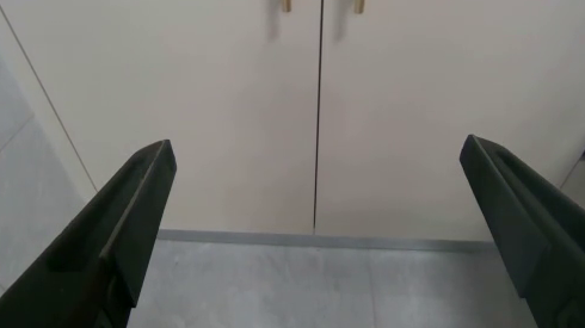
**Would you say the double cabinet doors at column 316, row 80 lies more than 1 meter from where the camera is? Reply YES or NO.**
NO.

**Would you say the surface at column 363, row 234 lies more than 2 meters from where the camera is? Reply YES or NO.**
NO.

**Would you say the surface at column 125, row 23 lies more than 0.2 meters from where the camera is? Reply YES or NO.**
YES.

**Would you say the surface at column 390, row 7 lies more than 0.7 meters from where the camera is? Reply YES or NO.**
NO.

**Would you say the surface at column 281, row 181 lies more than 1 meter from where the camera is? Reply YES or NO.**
NO.

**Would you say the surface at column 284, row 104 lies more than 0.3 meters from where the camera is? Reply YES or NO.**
YES.

